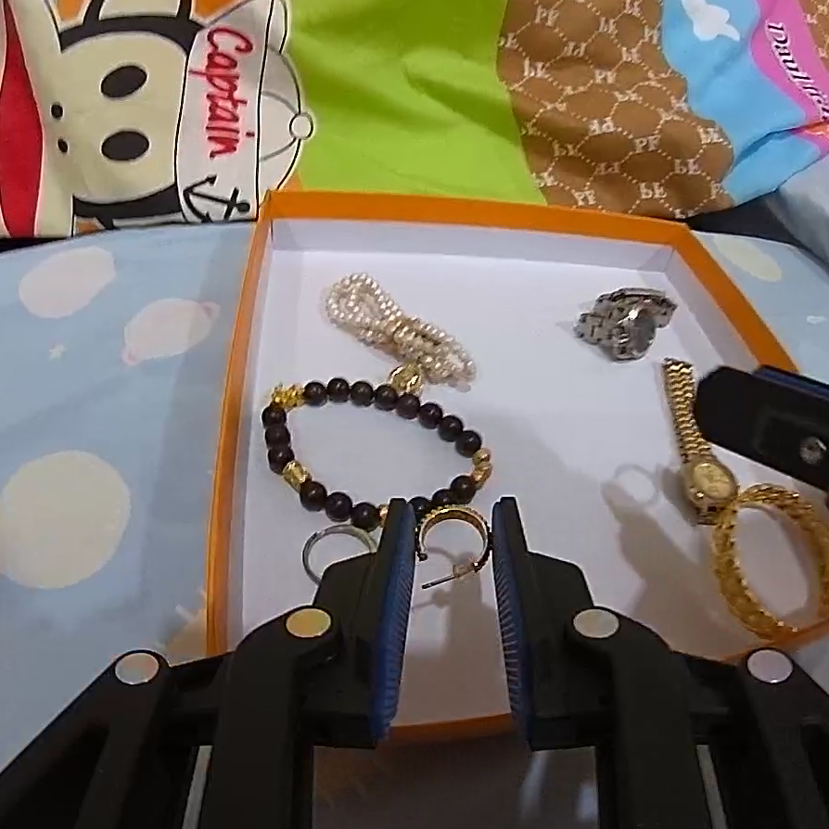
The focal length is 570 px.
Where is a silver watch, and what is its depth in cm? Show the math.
Pixel: (622, 323)
Endpoints: (598, 297), (654, 340)
Span in pixels = √((654 - 598)² + (340 - 297)²) = 71 px
True span ≈ 3.1 cm
Depth = focal length · true span / span in pixels = 570 · 3.1 / 71 = 24.9 cm
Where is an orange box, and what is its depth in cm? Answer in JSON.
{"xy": [238, 357], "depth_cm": 16.3}
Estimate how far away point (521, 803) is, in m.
0.11
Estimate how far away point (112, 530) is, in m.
0.14
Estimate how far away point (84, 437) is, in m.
0.16
